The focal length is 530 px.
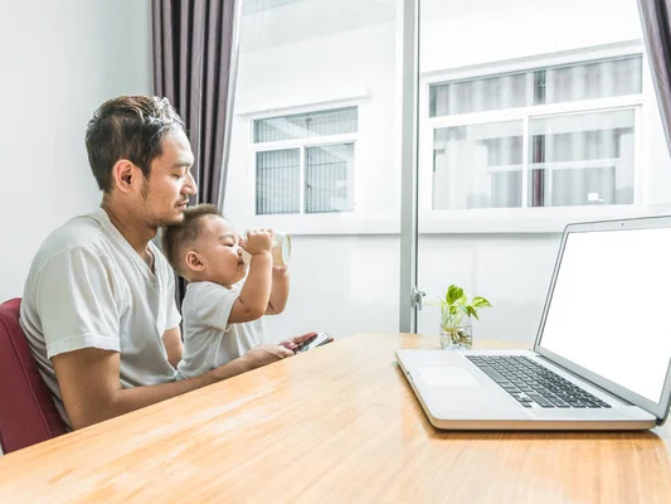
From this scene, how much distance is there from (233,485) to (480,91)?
2123 mm

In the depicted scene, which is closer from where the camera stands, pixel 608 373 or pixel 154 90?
pixel 608 373

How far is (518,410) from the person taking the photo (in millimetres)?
703

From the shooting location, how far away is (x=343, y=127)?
8.25 ft

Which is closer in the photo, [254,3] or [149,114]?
[149,114]

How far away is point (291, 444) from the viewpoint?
63 centimetres

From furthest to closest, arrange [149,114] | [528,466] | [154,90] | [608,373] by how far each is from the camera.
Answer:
[154,90] > [149,114] > [608,373] > [528,466]

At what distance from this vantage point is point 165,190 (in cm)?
128

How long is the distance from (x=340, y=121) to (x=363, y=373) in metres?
1.73

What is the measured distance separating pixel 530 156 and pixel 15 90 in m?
2.03

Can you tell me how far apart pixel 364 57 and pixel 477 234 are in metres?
0.98

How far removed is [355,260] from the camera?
2.49 meters

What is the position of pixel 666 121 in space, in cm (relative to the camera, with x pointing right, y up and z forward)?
(98, 39, 158)

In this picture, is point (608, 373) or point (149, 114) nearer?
point (608, 373)

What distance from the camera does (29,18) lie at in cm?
200

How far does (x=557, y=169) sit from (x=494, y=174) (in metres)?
0.25

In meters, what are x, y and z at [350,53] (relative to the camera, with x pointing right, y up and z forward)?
(0.07, 0.94, 2.51)

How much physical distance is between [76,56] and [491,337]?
211cm

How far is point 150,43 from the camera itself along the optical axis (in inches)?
99.3

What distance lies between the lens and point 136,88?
2502 millimetres

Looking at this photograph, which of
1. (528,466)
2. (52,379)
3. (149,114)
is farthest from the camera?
(149,114)

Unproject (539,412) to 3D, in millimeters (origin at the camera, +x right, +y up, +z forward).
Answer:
(265, -209, 693)

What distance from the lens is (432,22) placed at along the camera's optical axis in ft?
7.47
